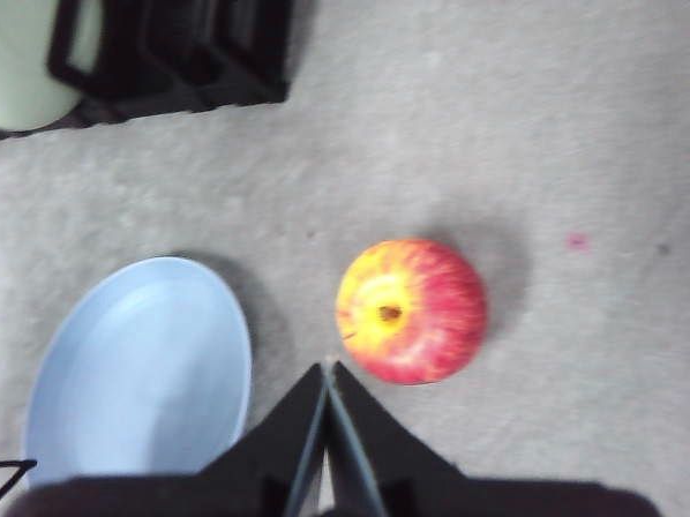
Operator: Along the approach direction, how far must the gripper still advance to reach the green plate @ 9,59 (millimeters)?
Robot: 276 millimeters.
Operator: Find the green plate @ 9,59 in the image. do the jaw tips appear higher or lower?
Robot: Lower.
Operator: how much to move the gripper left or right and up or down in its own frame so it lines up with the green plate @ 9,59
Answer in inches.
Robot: 8.7 inches left and 3.2 inches up.
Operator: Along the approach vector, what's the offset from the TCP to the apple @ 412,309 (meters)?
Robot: 0.101 meters.
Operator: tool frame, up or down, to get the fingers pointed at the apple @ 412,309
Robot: Down.
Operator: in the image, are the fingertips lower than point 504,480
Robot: No.
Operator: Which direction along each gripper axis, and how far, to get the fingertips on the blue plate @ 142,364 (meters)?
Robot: 0.145 meters left, 0.139 meters down and 0.238 meters forward.
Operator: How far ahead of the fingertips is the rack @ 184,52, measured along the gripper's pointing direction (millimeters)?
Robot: 297 millimeters.
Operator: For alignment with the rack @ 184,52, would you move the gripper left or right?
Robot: Left.
